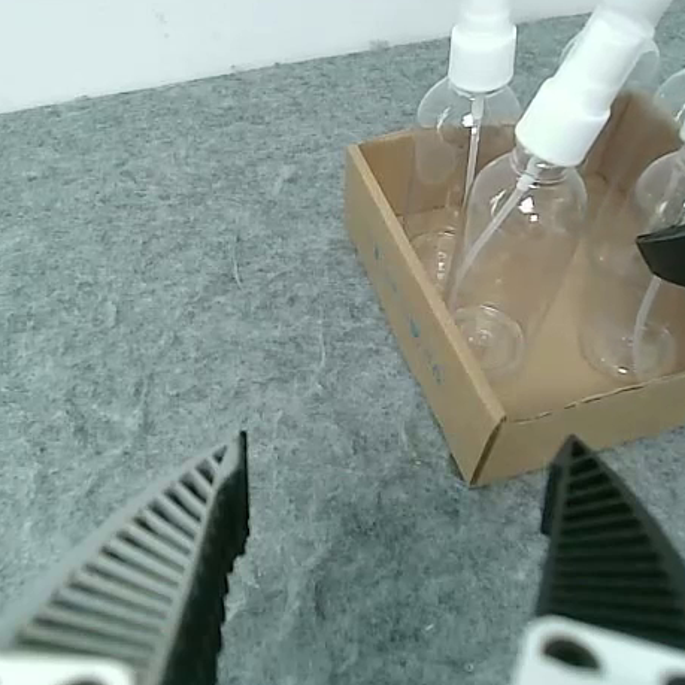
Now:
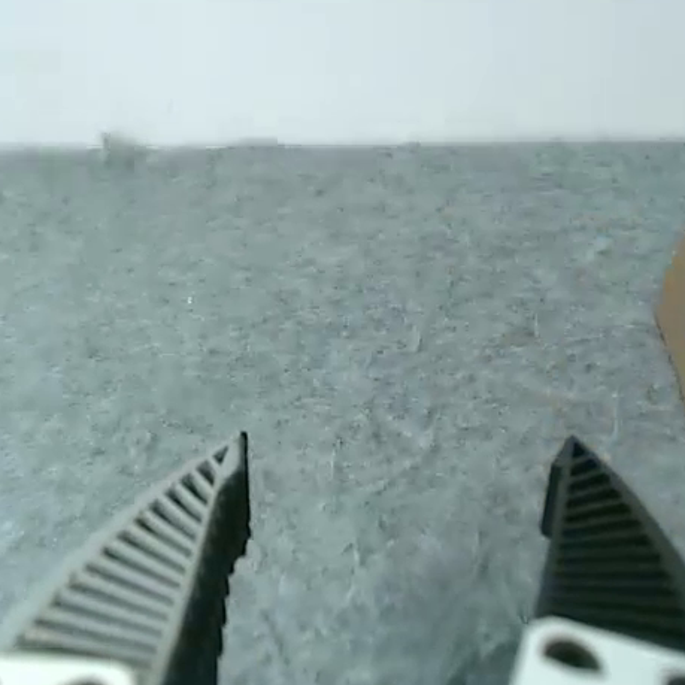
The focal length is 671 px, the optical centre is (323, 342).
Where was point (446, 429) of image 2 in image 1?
[158, 400]
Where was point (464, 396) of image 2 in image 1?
[172, 361]
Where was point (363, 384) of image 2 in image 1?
[59, 376]
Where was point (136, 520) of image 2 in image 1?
on the gripper
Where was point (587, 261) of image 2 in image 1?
[276, 192]
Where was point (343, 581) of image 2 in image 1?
hidden
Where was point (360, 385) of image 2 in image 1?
[56, 379]
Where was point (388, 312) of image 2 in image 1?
[77, 289]
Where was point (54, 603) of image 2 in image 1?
on the gripper
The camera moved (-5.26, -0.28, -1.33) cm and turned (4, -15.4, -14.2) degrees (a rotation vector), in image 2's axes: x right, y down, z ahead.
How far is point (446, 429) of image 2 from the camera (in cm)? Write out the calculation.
In image 1: (158, 400)
Lens distortion: small
Corrected for the turn = (158, 400) rotated by (-4, 15.4, 14.2) degrees = (325, 425)
Parallax in x = 325 - 446 = -121 px
Pixels from centre = 325 - 323 = 2 px
Depth = (focal length * move right - pixels from centre * move ahead) / parallax = (671 * (-5.26) - 2 * (-1.33)) / (-121) = (-3529.46 - (-2.66)) / (-121) = -3526.8 / (-121) = 29.1 cm
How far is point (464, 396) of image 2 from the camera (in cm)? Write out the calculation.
In image 1: (172, 361)
Lens distortion: small
Corrected for the turn = (172, 361) rotated by (-4, 15.4, 14.2) degrees = (347, 392)
Parallax in x = 347 - 464 = -117 px
Pixels from centre = 347 - 323 = 24 px
Depth = (focal length * move right - pixels from centre * move ahead) / parallax = (671 * (-5.26) - 24 * (-1.33)) / (-117) = (-3529.46 - (-31.92)) / (-117) = -3497.54 / (-117) = 29.9 cm
